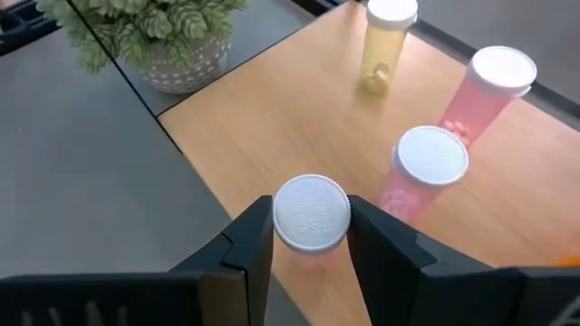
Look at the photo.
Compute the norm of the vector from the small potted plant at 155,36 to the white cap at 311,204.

18 centimetres.

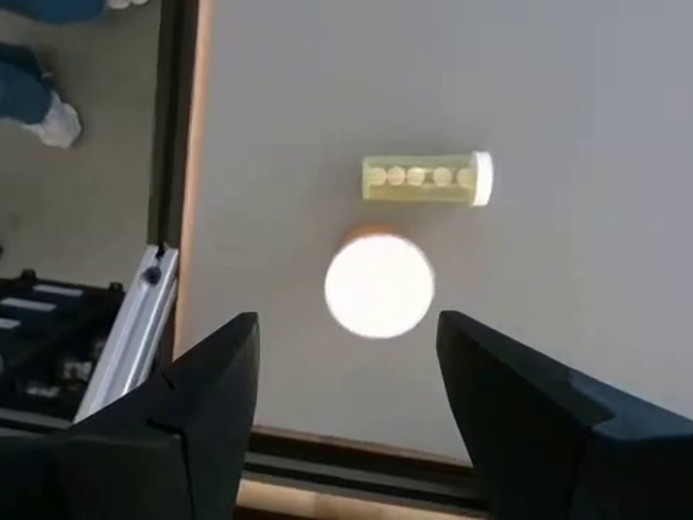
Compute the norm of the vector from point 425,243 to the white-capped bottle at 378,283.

7 centimetres.

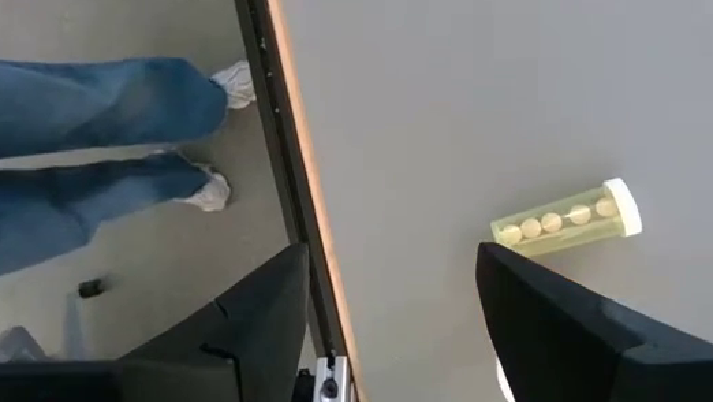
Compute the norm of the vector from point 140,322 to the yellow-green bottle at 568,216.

140 centimetres.

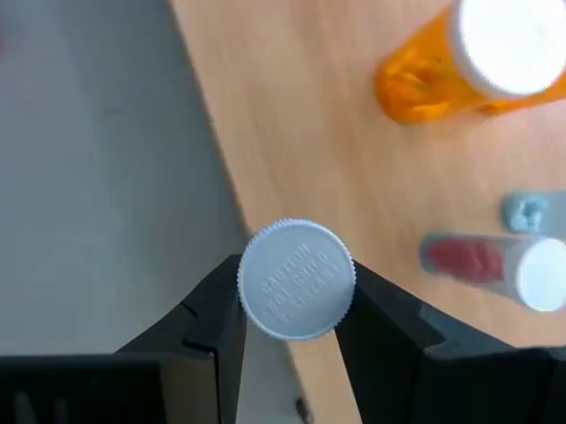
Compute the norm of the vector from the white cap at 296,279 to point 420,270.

13 centimetres.

